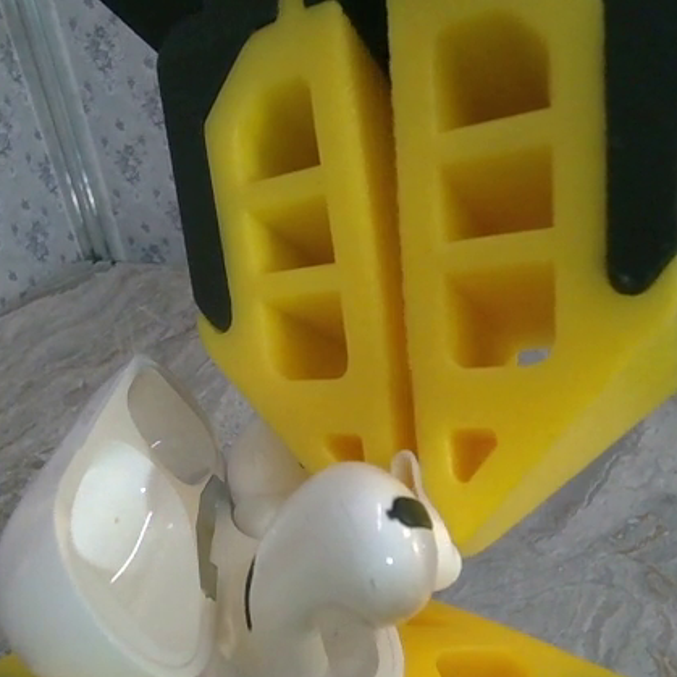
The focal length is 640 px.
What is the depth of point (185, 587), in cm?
6.4
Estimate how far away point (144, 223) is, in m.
0.83
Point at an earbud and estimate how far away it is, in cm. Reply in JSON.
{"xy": [349, 546], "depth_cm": 5.3}
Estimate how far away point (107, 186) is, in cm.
82.1
